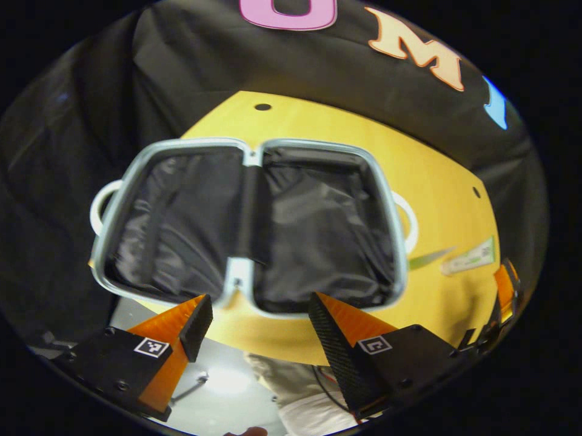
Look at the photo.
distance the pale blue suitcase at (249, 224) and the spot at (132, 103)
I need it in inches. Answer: 30.6 in
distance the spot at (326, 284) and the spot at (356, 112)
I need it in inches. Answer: 24.4 in
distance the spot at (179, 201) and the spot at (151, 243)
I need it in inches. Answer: 3.5 in
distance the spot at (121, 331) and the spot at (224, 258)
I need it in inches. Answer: 7.5 in
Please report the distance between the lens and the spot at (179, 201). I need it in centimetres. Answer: 27.3 cm
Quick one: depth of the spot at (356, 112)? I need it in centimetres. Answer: 55.6 cm
